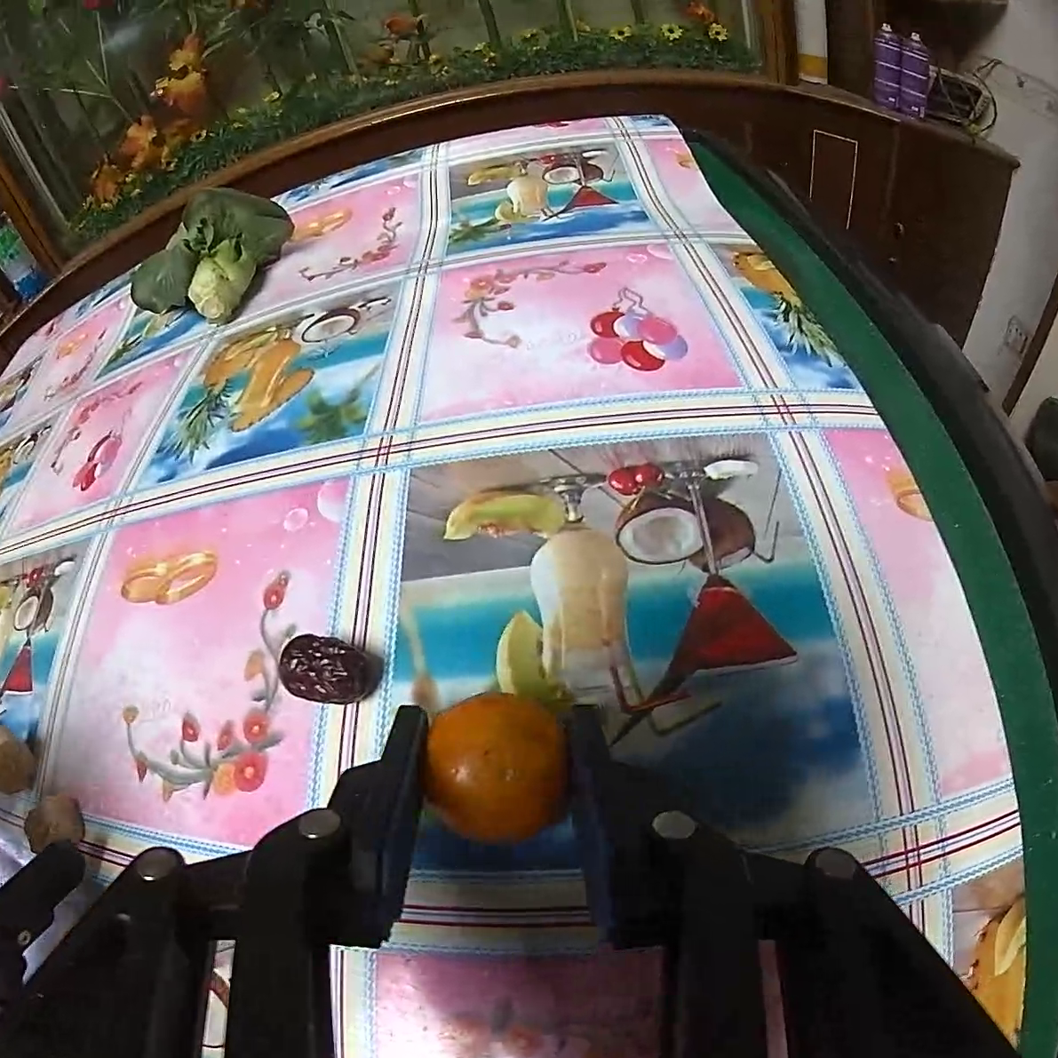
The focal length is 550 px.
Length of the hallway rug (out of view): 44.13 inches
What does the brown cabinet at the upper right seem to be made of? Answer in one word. Wood
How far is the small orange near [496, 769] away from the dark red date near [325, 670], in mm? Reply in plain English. About 59 mm, straight-line.
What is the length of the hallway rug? The hallway rug is 44.13 inches long.
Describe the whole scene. A black two-jawed gripper holds a round orange fruit over a table with a colourful patterned cover. A dark wrinkled date and a leafy green vegetable also rest on the table. Behind it are a backdrop of flowers and plants and a brown cabinet with two purple cans on top.
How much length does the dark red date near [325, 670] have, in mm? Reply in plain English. Best guess, 30 mm.
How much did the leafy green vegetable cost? I can't tell its price from the photo.
